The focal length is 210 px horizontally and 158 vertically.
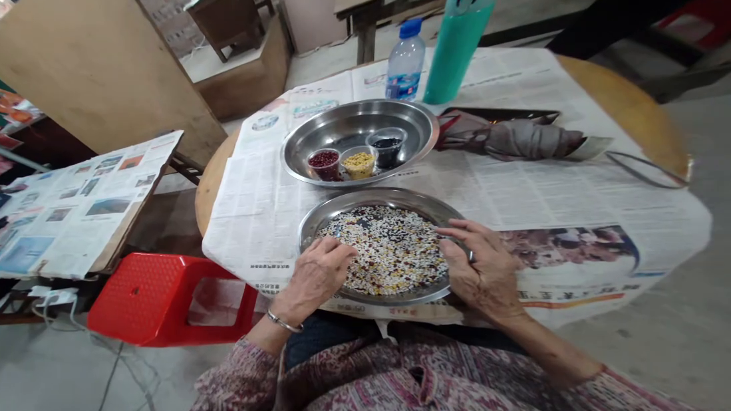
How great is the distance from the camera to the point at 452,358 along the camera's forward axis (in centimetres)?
33.6

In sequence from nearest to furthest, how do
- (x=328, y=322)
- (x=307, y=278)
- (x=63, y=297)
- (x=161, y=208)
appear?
(x=307, y=278) → (x=328, y=322) → (x=63, y=297) → (x=161, y=208)

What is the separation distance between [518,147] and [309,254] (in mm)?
391

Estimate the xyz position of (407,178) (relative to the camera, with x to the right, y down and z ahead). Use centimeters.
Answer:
(6.8, -6.5, 47.1)

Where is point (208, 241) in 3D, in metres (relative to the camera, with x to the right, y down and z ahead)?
(-0.339, 0.104, 0.389)

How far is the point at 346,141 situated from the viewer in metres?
0.536

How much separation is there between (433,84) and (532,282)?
0.499 m

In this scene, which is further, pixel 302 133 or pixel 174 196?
pixel 174 196

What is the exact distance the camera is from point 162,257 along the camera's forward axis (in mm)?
451

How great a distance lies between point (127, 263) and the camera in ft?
1.414

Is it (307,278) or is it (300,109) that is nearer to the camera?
(307,278)

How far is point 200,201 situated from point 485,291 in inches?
23.69

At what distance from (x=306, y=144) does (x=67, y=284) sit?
1.197 meters

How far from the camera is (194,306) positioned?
74.1 centimetres

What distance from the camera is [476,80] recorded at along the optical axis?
60.8cm

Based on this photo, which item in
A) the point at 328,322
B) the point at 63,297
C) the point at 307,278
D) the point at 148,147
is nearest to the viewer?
the point at 307,278

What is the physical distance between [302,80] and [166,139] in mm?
1729

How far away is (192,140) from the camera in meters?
1.193

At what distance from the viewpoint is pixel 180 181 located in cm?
139.0

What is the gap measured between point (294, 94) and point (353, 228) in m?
0.635

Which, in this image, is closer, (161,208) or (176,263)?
(176,263)

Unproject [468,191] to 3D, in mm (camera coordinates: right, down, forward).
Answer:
(156, -26, 454)

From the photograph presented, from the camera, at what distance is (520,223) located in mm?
418
